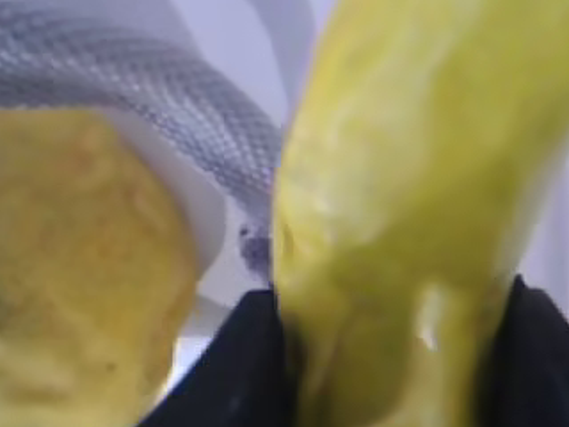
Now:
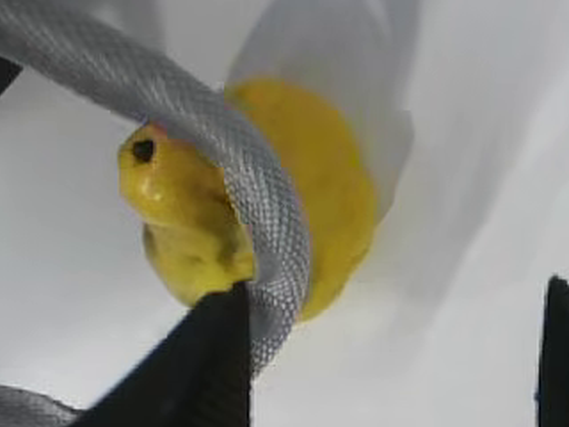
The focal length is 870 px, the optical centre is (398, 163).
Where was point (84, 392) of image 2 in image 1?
out of view
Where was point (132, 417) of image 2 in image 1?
on the gripper
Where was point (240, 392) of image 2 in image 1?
on the gripper
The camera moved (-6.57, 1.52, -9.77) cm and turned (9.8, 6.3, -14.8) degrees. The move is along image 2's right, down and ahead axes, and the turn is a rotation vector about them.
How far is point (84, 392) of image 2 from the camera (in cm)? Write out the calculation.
Match in image 1: out of view, so can't triangulate
Estimated depth ≈ 31.6 cm
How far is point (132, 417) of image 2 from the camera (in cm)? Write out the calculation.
Match in image 1: it moves with the camera, so can't triangulate
Estimated depth ≈ 8.5 cm
